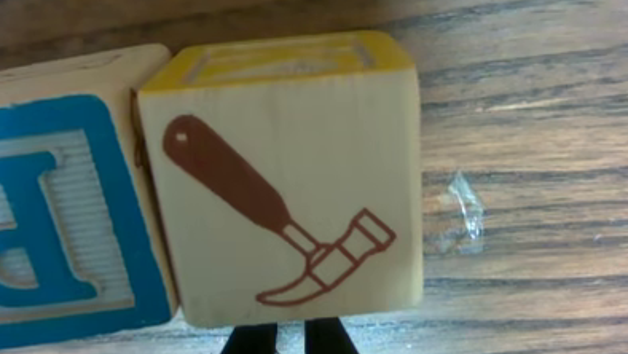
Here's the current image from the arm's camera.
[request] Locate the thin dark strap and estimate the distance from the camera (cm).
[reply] not found
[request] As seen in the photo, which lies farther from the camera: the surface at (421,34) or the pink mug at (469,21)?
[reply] can't see any pink mug
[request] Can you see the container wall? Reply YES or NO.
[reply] NO
